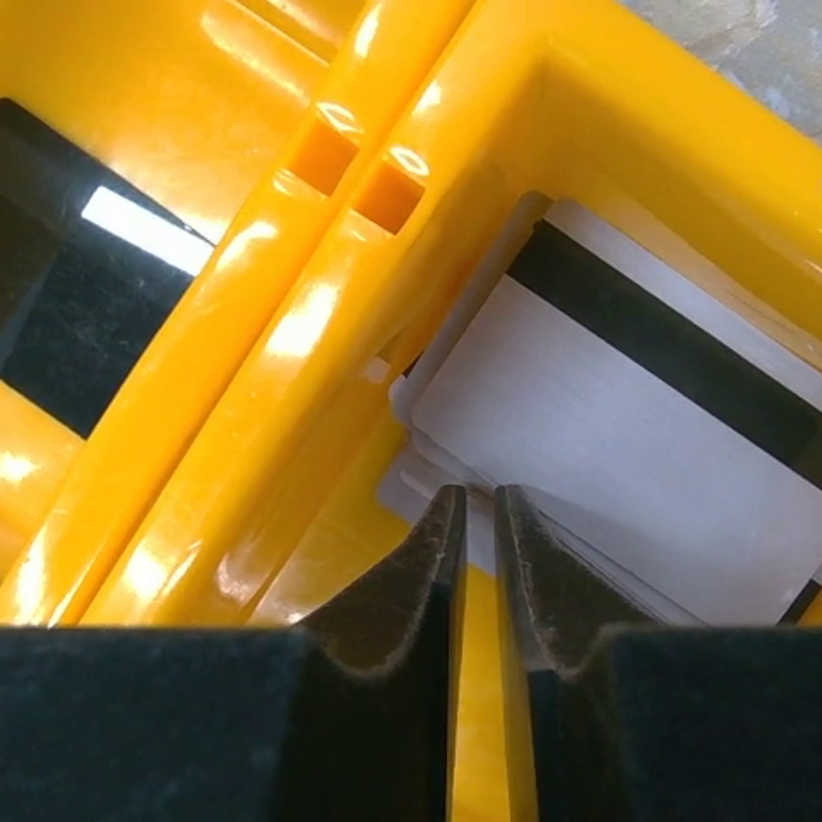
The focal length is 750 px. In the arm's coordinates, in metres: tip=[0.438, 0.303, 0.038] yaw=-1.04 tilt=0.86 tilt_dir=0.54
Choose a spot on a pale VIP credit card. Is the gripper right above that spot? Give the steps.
Pale VIP credit card: pixel (598, 393)
Where the gripper would land: (480, 499)
Offset right in the image ≈ 0.023 m
Offset up in the image ≈ 0.021 m
Image right, in the arm's axes = (cos(yaw), sin(yaw)) = (cos(-1.04), sin(-1.04)) = (0.506, -0.862)
Image up, in the arm's axes = (-sin(yaw), cos(yaw)) = (0.862, 0.506)
Move = offset right × image right + offset up × image up = 0.023 × (0.506, -0.862) + 0.021 × (0.862, 0.506) = (0.030, -0.009) m
New position = tip + move = (0.438, 0.303) + (0.030, -0.009) = (0.468, 0.294) m
Length of the move = √(0.030² + (-0.009)²) = 0.031 m
Lined up (within 0.02 m)? 0.031 ≥ 0.02, so no
